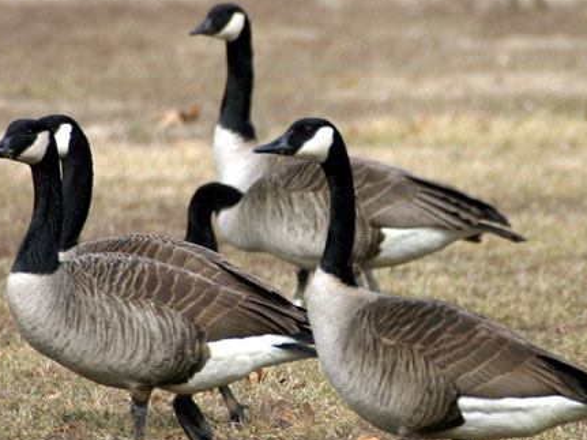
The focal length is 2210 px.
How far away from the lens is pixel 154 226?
20.2 metres

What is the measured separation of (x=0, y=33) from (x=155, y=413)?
33.0 metres

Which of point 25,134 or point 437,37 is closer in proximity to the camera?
point 25,134

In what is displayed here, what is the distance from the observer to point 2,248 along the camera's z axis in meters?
18.7

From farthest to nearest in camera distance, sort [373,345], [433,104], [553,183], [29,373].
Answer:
[433,104]
[553,183]
[29,373]
[373,345]

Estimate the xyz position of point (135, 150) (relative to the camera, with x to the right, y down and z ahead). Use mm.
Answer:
(-1866, -820, 26128)

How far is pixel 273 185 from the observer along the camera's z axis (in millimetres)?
15737

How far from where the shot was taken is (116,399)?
12.2 m

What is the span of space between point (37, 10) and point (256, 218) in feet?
116

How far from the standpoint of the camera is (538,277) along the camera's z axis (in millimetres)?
17554

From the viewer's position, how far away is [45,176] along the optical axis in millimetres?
10543

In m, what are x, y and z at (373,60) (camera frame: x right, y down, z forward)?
(1.47, -2.92, 40.65)

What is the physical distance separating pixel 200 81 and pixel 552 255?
1839cm

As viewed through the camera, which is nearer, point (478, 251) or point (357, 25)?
point (478, 251)

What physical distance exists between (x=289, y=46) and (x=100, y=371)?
109 feet

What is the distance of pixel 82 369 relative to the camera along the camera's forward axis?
10.1 m

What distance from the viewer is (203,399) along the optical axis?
1256cm

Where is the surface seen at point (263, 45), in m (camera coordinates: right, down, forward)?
(-0.59, -3.40, 43.25)

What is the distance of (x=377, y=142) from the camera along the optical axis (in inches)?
1092

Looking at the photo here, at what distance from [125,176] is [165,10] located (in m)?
27.9

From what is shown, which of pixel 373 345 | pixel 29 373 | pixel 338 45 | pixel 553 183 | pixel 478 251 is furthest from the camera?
pixel 338 45

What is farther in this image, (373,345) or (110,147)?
(110,147)

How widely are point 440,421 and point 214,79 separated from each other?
28.8 metres
